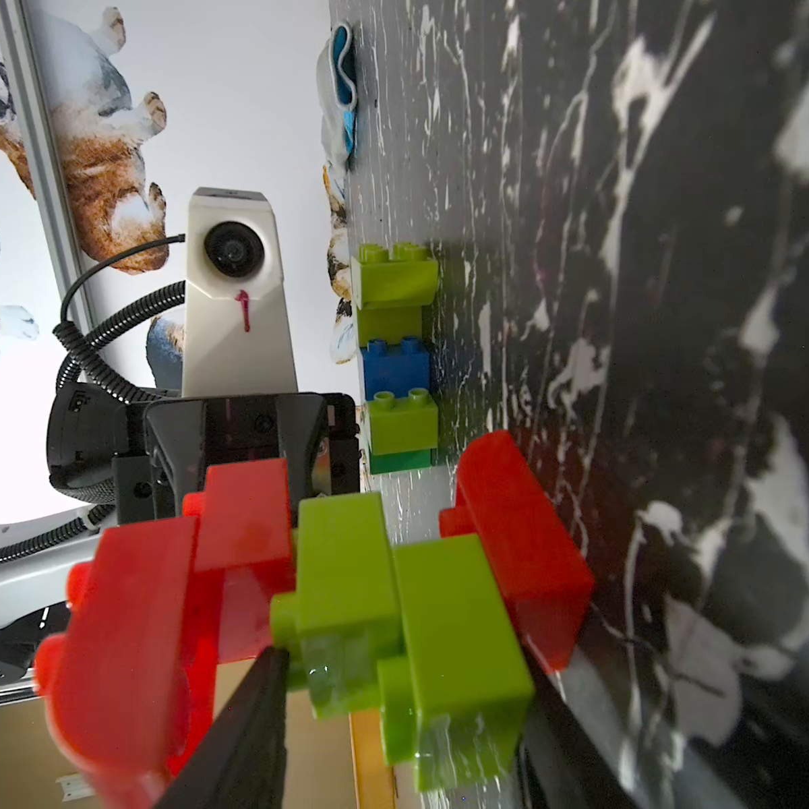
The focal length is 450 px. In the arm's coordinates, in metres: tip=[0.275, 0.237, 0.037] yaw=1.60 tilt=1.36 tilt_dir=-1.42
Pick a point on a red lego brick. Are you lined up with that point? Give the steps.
Red lego brick: pixel (505, 510)
Spot straight below the gripper: (406, 669)
Error right in the picture: about -0.014 m (measured parallel to the ground, though from here the point appears right of the landing spot)
Error up in the picture: about 0.024 m
Picture right, in the arm's axes = (cos(yaw), sin(yaw)) = (cos(1.60), sin(1.60)) = (-0.029, 1.000)
Picture up, in the arm's axes = (-sin(yaw), cos(yaw)) = (-1.000, -0.029)
Move = error right * picture right + error up * picture up = -0.014 * (-0.029, 1.000) + 0.024 * (-1.000, -0.029) = (-0.024, -0.015) m
Target = tip + move = (0.275, 0.237) + (-0.024, -0.015) = (0.251, 0.222) m
Length of the move = sqrt((-0.024)^2 + (-0.015)^2) = 0.028 m
Lined up (within 0.02 m)? 0.028 >= 0.02, so no
